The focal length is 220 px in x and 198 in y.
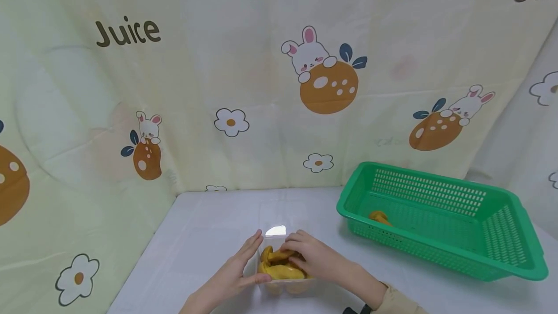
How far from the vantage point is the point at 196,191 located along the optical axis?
0.767 meters

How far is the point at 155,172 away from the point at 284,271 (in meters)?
0.467

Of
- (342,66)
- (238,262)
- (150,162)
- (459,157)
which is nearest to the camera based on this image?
(238,262)

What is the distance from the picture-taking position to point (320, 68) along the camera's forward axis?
1.554 feet

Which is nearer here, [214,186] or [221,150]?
[221,150]

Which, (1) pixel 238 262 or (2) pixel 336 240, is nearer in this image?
(1) pixel 238 262

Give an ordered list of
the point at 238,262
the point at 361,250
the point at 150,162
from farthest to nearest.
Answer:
the point at 150,162
the point at 361,250
the point at 238,262

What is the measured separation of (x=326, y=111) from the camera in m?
0.541

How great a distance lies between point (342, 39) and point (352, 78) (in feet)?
0.295

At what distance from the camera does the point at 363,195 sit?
0.684 meters

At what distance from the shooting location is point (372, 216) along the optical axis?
57.4cm

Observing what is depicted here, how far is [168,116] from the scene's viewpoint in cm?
58.4

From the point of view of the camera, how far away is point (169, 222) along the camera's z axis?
0.632 m

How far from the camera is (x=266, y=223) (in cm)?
62.2

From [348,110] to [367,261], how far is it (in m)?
0.400

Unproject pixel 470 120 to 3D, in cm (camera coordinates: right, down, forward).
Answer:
(49.7, -10.6, 58.9)

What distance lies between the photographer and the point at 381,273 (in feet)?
1.597

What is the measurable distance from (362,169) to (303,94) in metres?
0.307

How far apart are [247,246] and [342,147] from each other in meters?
0.387

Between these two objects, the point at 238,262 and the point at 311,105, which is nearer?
the point at 238,262

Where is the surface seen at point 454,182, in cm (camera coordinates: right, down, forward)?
(45.6, 7.4, 58.7)

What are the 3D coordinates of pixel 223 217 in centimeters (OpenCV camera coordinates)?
(-16.8, 20.4, 64.7)

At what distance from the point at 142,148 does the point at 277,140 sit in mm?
361
